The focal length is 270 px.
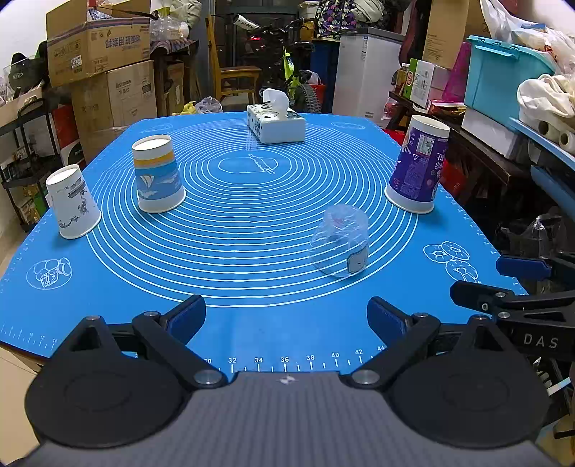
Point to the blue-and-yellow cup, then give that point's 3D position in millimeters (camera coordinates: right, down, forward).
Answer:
[158, 173], at (-150, -70, 280)

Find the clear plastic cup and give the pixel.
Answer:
(341,241)

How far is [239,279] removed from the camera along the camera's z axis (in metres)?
0.235

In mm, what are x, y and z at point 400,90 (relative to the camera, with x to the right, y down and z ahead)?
(554, -707, 1098)

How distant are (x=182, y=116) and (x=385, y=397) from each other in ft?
2.448

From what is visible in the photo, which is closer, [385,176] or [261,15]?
[385,176]

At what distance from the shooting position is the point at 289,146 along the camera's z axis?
47.7cm

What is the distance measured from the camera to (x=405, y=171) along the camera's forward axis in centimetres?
31.9

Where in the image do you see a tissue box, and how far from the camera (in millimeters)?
(276, 124), 459 millimeters

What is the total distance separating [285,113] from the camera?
18.17 inches

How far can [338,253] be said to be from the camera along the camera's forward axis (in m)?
0.236

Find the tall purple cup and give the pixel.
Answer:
(418,165)

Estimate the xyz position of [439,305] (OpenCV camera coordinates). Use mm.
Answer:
(144, 68, 220)

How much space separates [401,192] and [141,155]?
0.326 meters

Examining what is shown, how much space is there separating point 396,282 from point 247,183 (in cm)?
23.5

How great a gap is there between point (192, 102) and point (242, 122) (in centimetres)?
138.5

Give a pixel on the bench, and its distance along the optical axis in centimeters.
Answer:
[252, 324], 20.1 centimeters

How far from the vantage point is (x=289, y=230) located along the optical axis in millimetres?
293

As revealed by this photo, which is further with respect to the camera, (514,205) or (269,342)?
(514,205)

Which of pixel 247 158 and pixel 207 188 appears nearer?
pixel 207 188

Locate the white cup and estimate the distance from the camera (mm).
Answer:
[74, 202], 239 mm

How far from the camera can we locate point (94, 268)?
22.7cm

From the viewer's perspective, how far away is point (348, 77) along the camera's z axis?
1.532 metres
